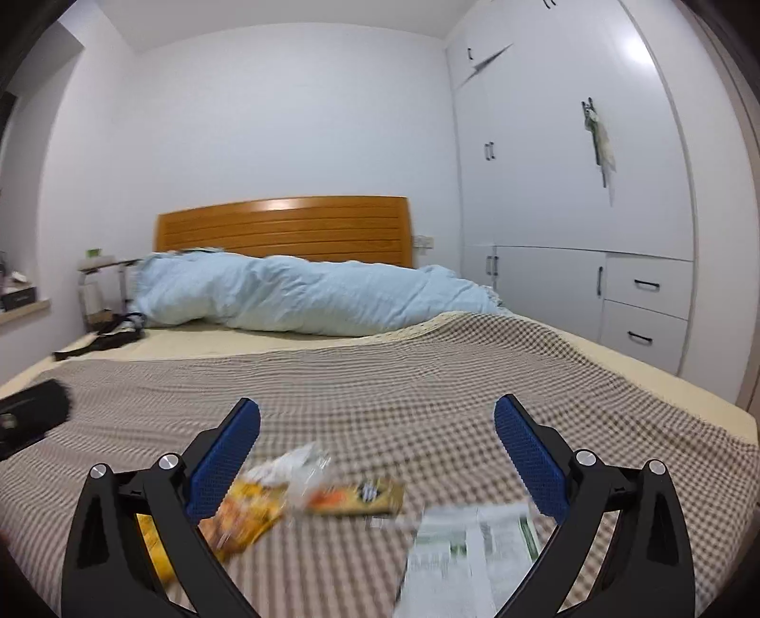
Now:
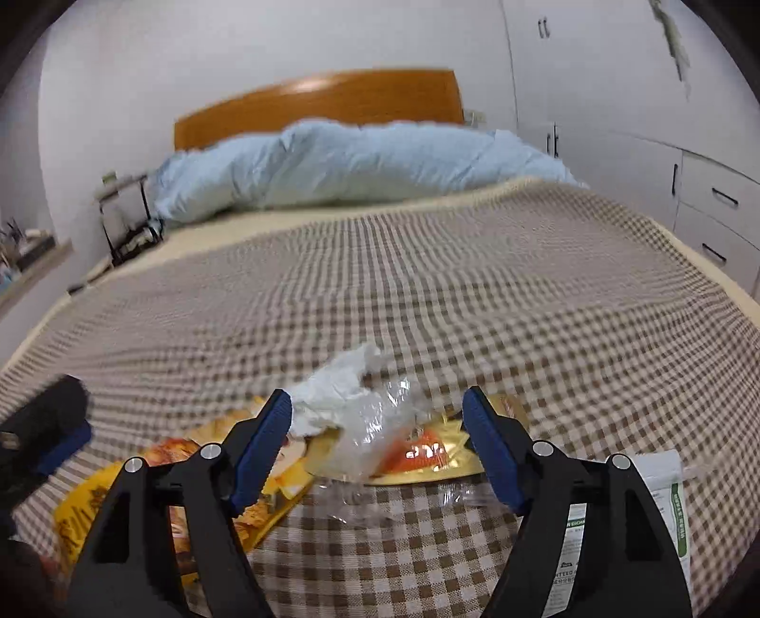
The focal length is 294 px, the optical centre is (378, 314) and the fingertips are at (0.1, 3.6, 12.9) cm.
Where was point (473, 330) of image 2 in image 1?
[385, 438]
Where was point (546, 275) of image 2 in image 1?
[447, 397]
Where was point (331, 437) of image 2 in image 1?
[284, 487]
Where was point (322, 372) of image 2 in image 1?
[279, 460]
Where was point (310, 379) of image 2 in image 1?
[270, 463]
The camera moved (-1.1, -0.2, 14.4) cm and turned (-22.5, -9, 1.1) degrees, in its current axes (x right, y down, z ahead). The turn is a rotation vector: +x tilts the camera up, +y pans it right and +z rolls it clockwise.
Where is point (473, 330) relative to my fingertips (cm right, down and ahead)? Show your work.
Same point in image 1: (385, 438)
Lens distortion: too large to triangulate
Depth by eye ≈ 22.8 cm
Right of the camera ≈ 7.7 cm
Down from the camera ≈ 1.2 cm
Offset = (right, down, depth) − fingertips = (7.7, 1.2, 22.8) − (0.1, 3.6, 12.9) = (7.6, -2.4, 9.9) cm
Between the fingers? no
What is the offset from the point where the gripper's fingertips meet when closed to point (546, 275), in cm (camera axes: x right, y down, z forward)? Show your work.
Same point in image 1: (447, 397)
Lens distortion: too large to triangulate
Depth by eye ≈ 28.8 cm
Right of the camera ≈ 18.9 cm
Down from the camera ≈ -4.4 cm
Offset = (right, down, depth) − fingertips = (18.9, -4.4, 28.8) − (0.1, 3.6, 12.9) = (18.8, -8.0, 15.9) cm
Between the fingers? no
